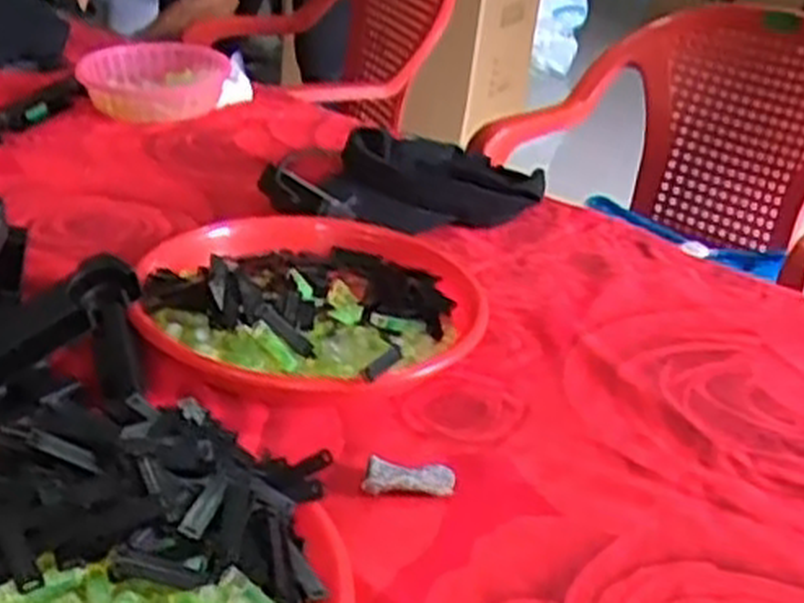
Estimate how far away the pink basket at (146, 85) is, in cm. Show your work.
Opposite edges: (74, 72), (230, 72)
Real size ≈ 16.7 cm
Apparent size = 230 - 74 = 156 px
Focal length ≈ 980 px
Distance = focal length × real size / apparent size = 980 × 16.7 / 156 = 104.9 cm
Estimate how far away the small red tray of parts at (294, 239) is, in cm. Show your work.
Opposite edges: (130, 308), (488, 306)
Real size ≈ 25.4 cm
Apparent size = √((488 - 130)² + (308 - 306)²) = 358 px
Distance = focal length × real size / apparent size = 980 × 25.4 / 358 = 69.5 cm
